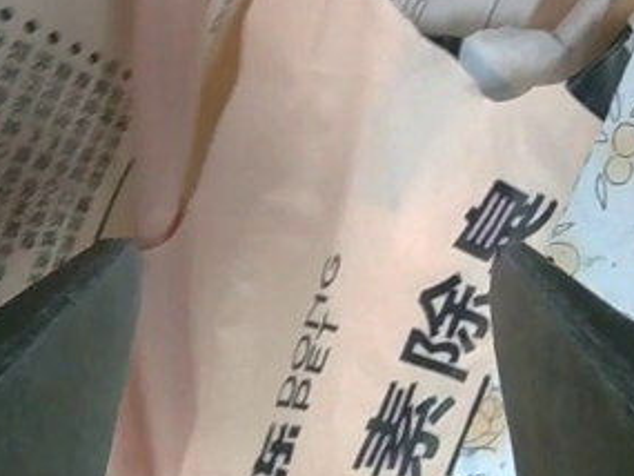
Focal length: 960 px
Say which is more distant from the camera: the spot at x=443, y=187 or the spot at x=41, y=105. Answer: It's the spot at x=443, y=187.
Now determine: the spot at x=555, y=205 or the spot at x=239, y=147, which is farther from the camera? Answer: I think the spot at x=555, y=205.
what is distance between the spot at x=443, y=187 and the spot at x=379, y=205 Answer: approx 0.7 inches
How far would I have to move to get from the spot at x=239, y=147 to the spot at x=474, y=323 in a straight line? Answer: roughly 3.4 inches
